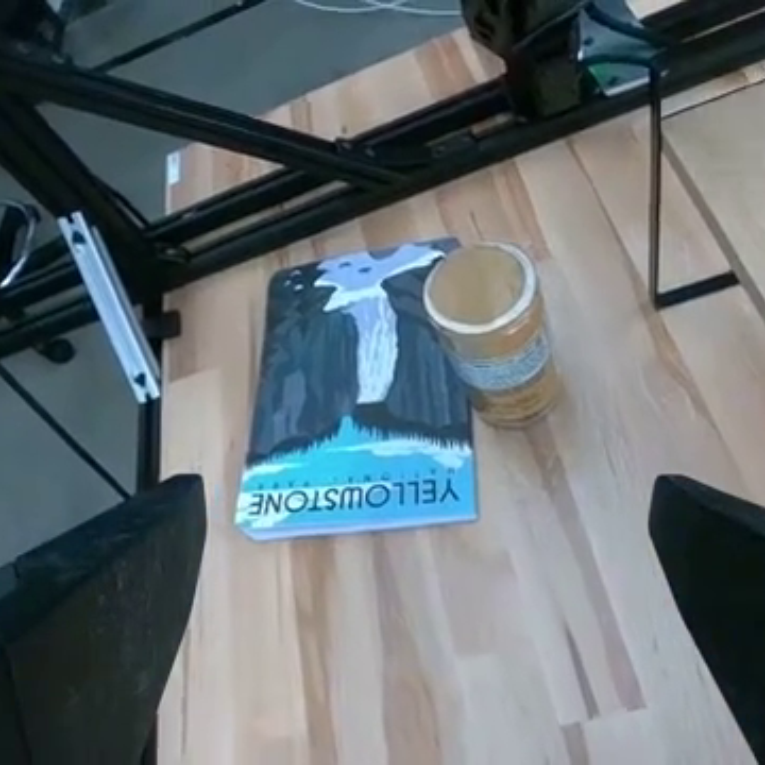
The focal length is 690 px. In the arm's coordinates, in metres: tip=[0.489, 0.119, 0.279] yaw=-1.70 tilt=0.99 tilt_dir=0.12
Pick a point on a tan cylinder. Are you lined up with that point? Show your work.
Tan cylinder: at (485, 300)
Going straight down, the gripper lands at: (597, 728)
Gap right in the picture ≈ -0.015 m
Gap up in the picture ≈ 0.185 m
Picture right, in the arm's axes = (cos(yaw), sin(yaw)) = (cos(-1.70), sin(-1.70)) = (-0.129, -0.992)
Picture up, in the arm's axes = (-sin(yaw), cos(yaw)) = (0.992, -0.129)
Move = gap right × picture right + gap up × picture up = -0.015 × (-0.129, -0.992) + 0.185 × (0.992, -0.129) = (0.185, -0.009) m
New position = tip + move = (0.489, 0.119) + (0.185, -0.009) = (0.674, 0.110) m
Length of the move = √(0.185² + (-0.009)²) = 0.185 m
Lined up (within 0.02 m)? 0.185 ≥ 0.02, so no
